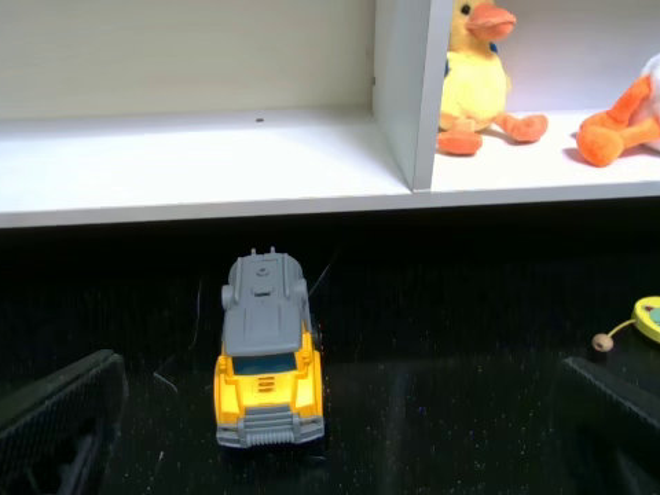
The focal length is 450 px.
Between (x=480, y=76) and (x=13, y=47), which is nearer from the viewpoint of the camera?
(x=480, y=76)

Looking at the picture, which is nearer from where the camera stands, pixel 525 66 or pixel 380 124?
pixel 380 124

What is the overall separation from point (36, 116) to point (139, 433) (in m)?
0.36

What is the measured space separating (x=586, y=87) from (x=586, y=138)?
0.501ft

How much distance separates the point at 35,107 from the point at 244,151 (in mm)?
250

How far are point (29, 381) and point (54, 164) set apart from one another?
16.9 centimetres

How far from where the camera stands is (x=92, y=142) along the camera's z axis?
386 mm

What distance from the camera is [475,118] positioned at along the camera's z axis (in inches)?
14.13

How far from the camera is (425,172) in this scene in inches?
11.62

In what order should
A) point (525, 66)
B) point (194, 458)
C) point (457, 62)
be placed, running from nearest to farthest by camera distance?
point (194, 458), point (457, 62), point (525, 66)

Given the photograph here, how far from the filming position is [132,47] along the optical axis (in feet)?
1.35

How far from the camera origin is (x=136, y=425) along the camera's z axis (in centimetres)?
25.8

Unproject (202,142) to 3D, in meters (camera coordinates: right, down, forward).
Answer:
(-0.110, -0.091, 0.380)

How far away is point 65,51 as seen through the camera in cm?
40.9

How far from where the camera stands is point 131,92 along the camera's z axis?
0.43 meters

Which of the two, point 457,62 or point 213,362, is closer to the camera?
point 213,362

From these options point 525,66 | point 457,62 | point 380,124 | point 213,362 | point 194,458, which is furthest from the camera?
point 525,66

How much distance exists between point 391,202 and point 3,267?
0.35m

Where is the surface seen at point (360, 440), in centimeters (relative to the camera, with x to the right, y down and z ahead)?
(1.7, 10.9, 25.3)

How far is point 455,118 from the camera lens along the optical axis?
0.36 meters

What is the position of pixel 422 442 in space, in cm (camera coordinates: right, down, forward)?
(5.2, 11.0, 25.2)

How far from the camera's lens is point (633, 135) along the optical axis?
33.2 centimetres

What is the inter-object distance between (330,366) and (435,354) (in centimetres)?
7.2
